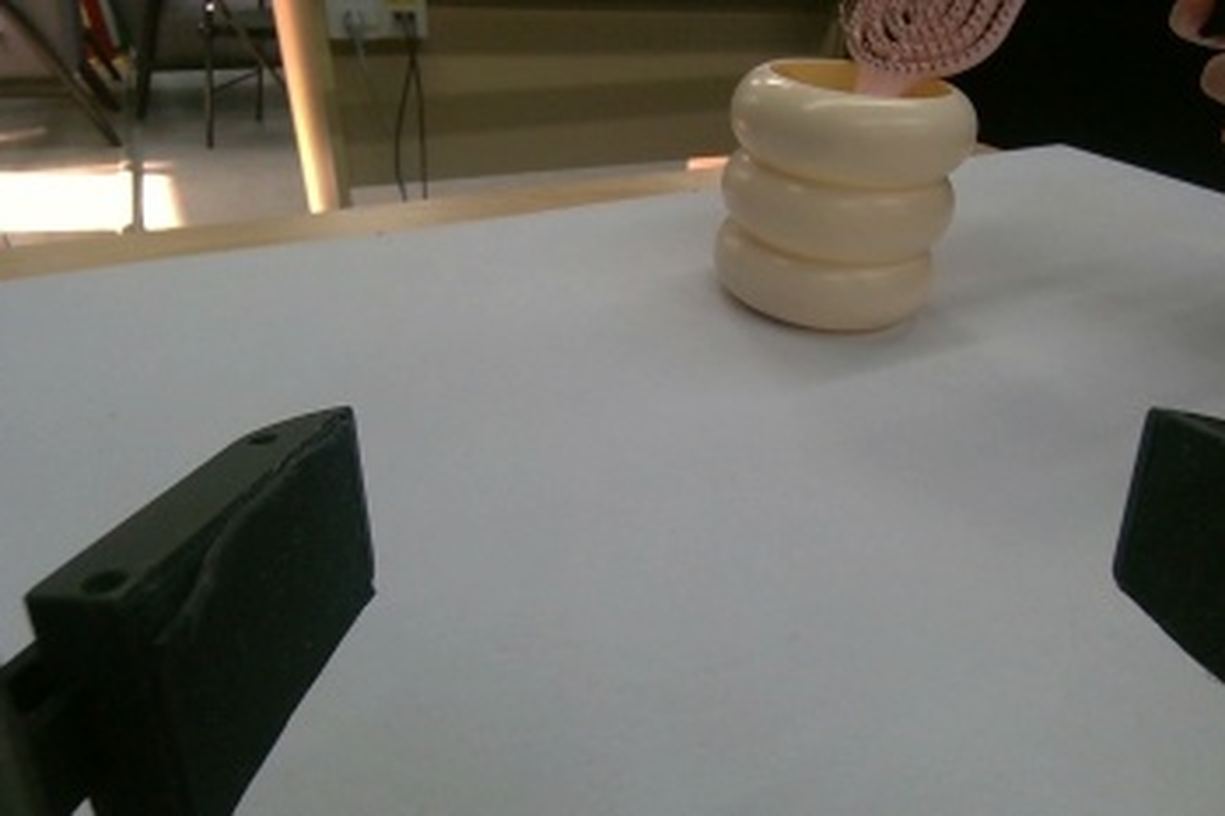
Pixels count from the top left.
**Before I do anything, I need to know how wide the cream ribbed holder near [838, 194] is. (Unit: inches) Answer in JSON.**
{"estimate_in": 3.8}

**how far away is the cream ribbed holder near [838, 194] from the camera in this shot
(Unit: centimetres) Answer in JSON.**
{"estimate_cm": 30.4}

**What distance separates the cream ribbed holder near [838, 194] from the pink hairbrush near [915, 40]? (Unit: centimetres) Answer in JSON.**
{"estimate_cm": 7.6}

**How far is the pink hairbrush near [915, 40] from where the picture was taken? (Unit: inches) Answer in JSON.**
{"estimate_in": 12.4}

